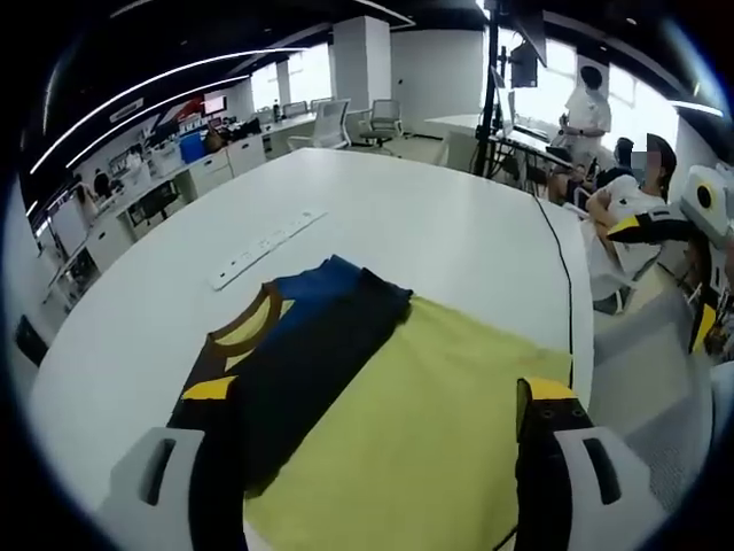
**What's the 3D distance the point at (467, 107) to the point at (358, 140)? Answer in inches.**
86.8 inches

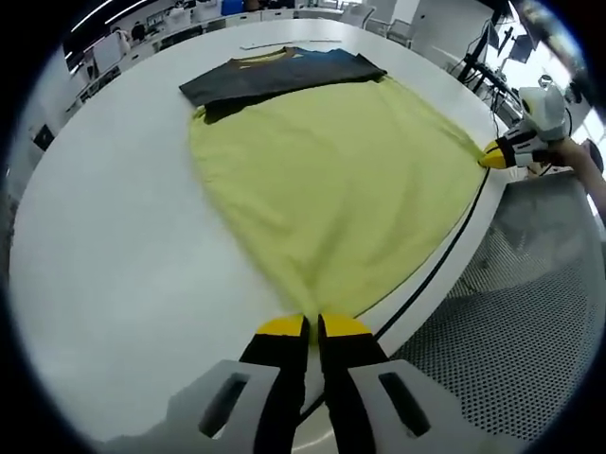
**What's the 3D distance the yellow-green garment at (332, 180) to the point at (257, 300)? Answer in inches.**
4.3 inches

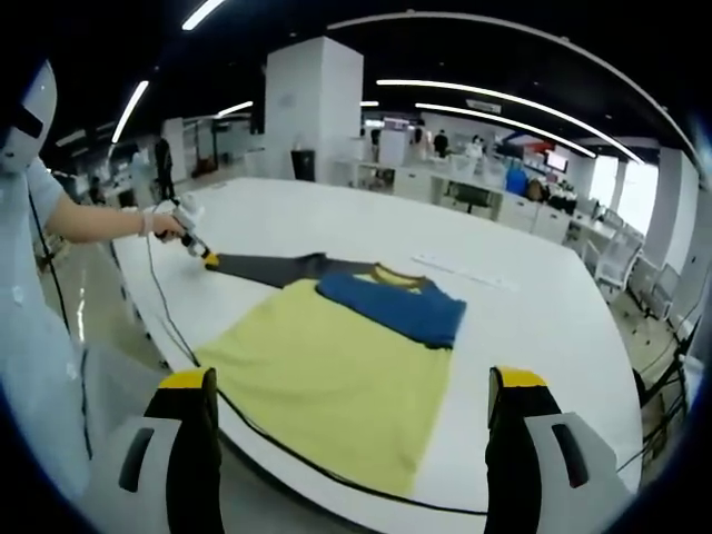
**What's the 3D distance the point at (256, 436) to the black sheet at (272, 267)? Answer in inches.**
15.9 inches

